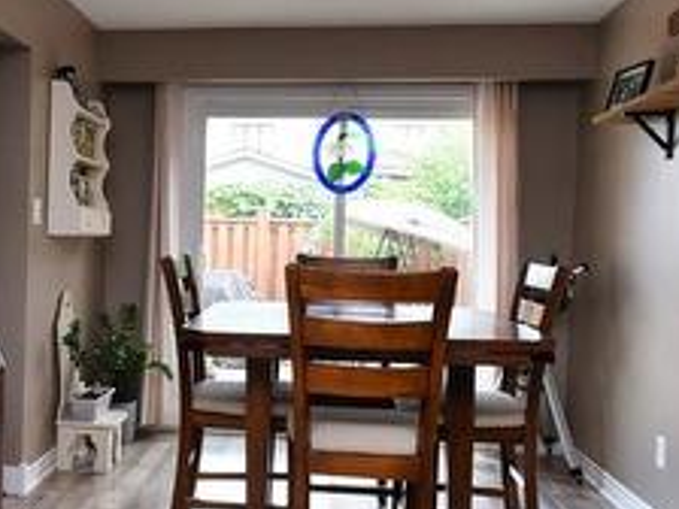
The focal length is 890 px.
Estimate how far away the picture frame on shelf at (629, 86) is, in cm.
368.8
